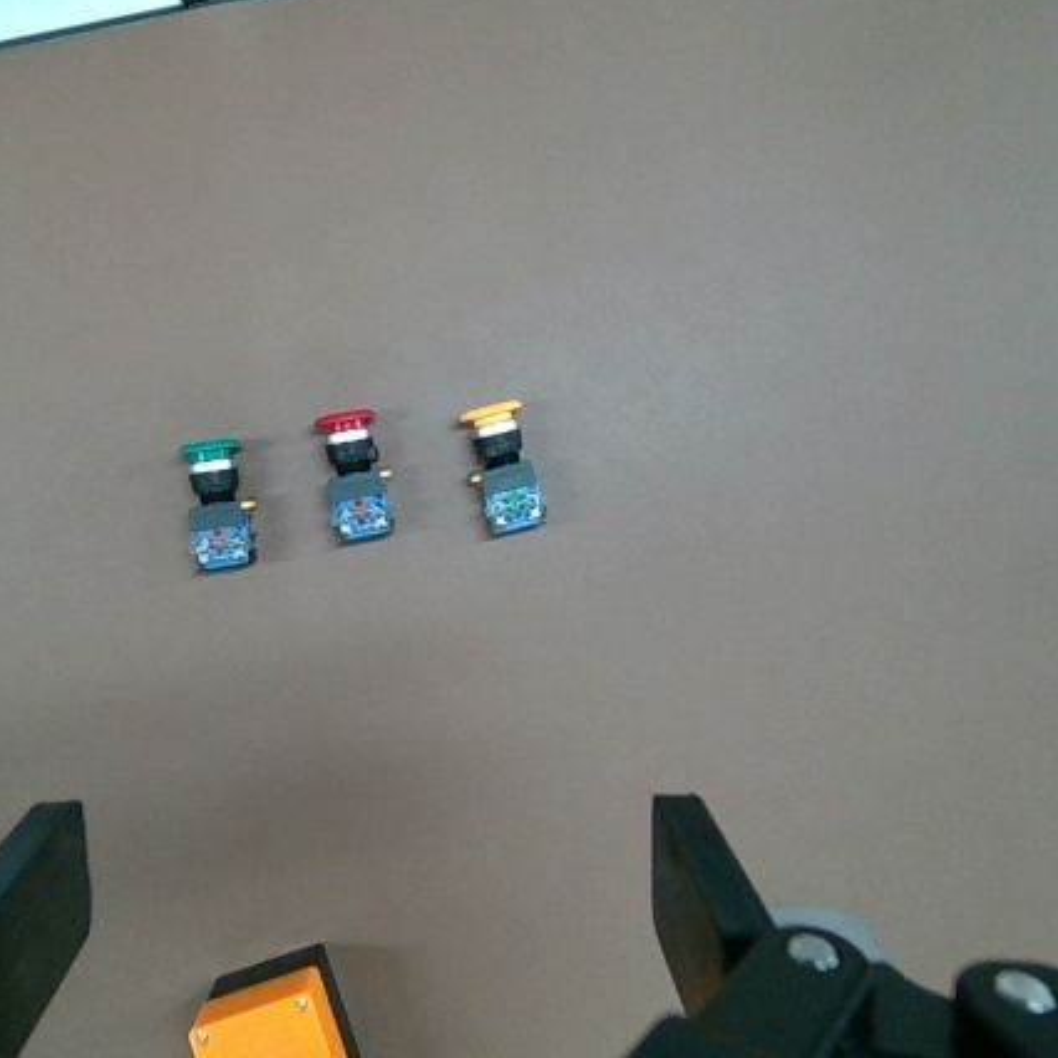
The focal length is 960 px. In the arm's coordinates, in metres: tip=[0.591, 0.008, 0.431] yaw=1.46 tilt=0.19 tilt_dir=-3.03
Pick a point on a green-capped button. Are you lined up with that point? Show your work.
Green-capped button: pixel (212, 505)
Spot straight below the gripper: (439, 609)
Offset right in the picture: about -0.136 m
Offset up in the picture: about 0.065 m
Picture right, in the arm's axes = (cos(yaw), sin(yaw)) = (cos(1.46), sin(1.46)) = (0.111, 0.994)
Picture up, in the arm's axes = (-sin(yaw), cos(yaw)) = (-0.994, 0.111)
Move = offset right * picture right + offset up * picture up = -0.136 * (0.111, 0.994) + 0.065 * (-0.994, 0.111) = (-0.080, -0.128) m
Target = tip + move = (0.591, 0.008) + (-0.080, -0.128) = (0.511, -0.120) m
Length of the move = sqrt((-0.080)^2 + (-0.128)^2) = 0.151 m
Lined up (within 0.02 m)? 0.151 >= 0.02, so no
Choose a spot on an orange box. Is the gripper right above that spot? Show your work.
Orange box: pixel (276, 1012)
Spot straight below the gripper: (439, 609)
Offset right in the picture: about -0.092 m
Offset up in the picture: about -0.217 m
Picture right, in the arm's axes = (cos(yaw), sin(yaw)) = (cos(1.46), sin(1.46)) = (0.111, 0.994)
Picture up, in the arm's axes = (-sin(yaw), cos(yaw)) = (-0.994, 0.111)
Move = offset right * picture right + offset up * picture up = -0.092 * (0.111, 0.994) + (-0.217) * (-0.994, 0.111) = (0.205, -0.116) m
Target = tip + move = (0.591, 0.008) + (0.205, -0.116) = (0.796, -0.108) m
Length of the move = sqrt(0.205^2 + (-0.116)^2) = 0.236 m
Lined up (within 0.02 m)? 0.236 >= 0.02, so no
